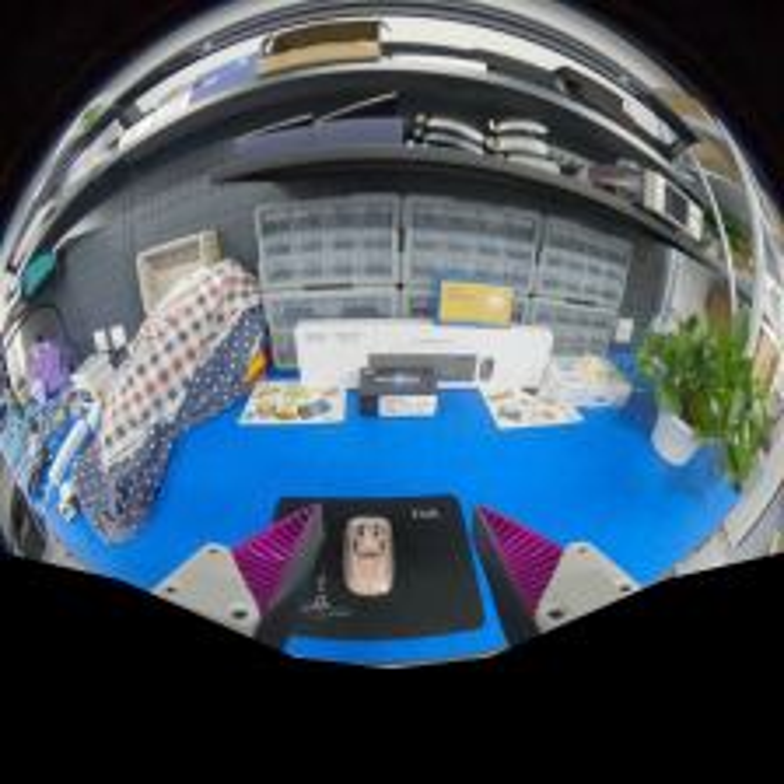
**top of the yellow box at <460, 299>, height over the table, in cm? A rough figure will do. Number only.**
23

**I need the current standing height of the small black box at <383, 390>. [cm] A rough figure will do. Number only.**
6

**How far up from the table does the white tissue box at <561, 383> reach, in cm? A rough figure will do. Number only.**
7

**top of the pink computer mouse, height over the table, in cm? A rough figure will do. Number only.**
3

